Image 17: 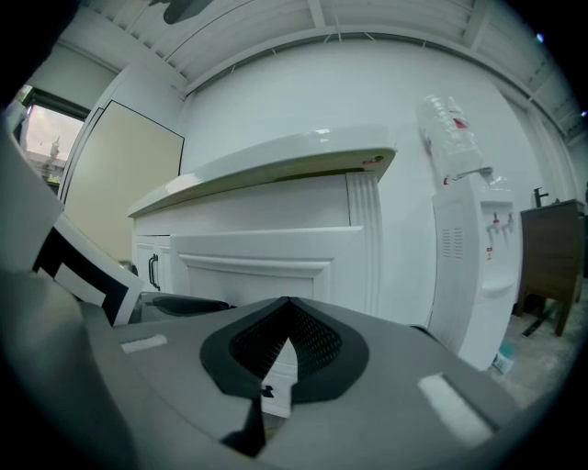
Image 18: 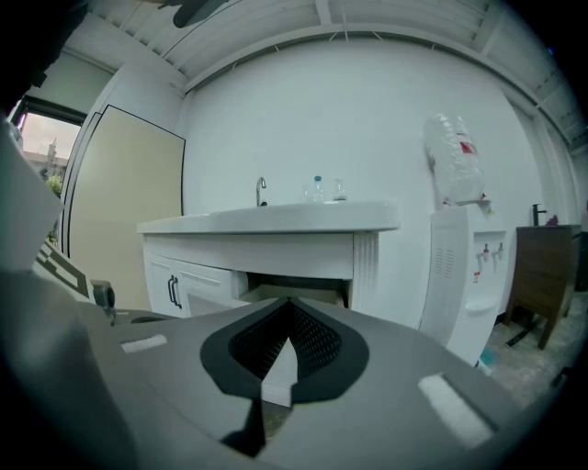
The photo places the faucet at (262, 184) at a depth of 75.7 cm.
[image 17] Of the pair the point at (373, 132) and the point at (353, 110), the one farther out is the point at (353, 110).
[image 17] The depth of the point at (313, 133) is 17.9 cm.
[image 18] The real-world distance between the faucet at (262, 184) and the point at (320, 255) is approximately 62.2 cm.
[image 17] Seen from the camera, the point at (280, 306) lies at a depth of 9.6 cm.
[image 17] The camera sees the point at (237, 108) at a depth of 88.1 cm.
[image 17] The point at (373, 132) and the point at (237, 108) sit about 129.8 cm from each other.
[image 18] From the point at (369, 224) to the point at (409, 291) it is 66.9 cm.
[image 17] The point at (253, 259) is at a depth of 14.5 cm.
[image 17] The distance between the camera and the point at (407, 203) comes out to 52.9 cm.
